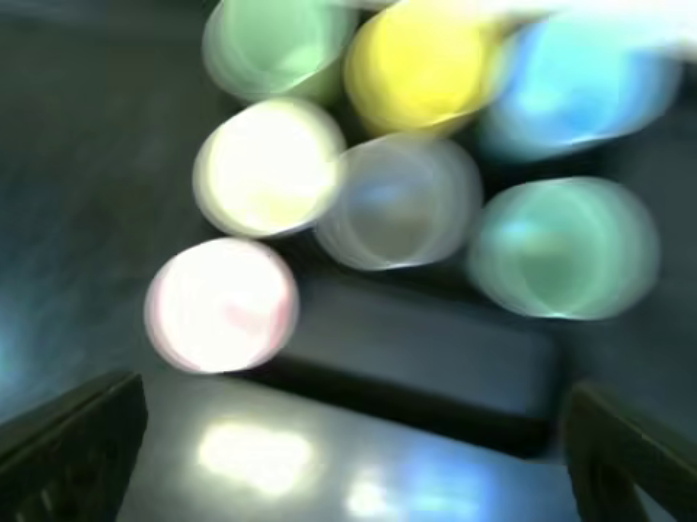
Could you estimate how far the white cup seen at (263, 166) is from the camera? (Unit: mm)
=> 278 millimeters
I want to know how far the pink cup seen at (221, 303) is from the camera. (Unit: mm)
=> 251 millimeters
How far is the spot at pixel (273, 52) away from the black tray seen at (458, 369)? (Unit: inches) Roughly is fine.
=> 10 inches
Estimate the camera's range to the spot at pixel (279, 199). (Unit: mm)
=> 276 millimeters
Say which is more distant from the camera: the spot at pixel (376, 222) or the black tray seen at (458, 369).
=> the black tray seen at (458, 369)
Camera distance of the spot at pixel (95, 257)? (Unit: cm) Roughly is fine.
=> 37 centimeters
